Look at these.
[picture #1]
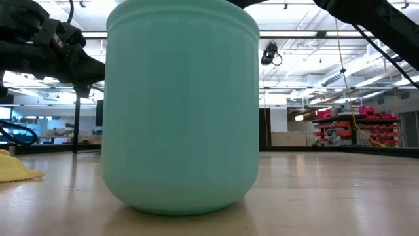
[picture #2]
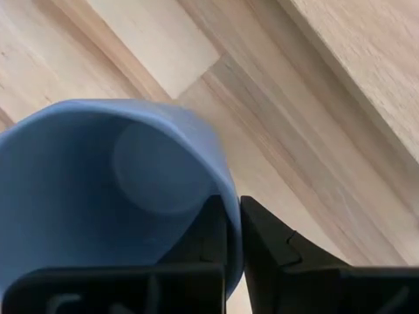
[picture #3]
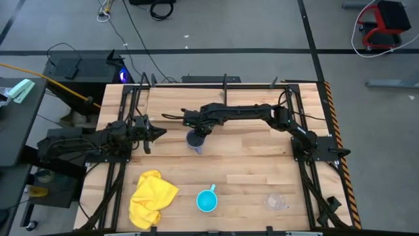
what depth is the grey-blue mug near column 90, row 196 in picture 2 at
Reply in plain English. 5.7 inches or so.
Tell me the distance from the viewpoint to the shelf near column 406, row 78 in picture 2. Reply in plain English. Approximately 5.2 inches.
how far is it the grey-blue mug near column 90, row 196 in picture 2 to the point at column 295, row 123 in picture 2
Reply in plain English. Looks like 5.0 inches.
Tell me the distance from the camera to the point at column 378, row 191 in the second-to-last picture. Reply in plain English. Somewhere near 7.1 inches.
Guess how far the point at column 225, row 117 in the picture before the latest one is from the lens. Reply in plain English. About 7.2 inches.
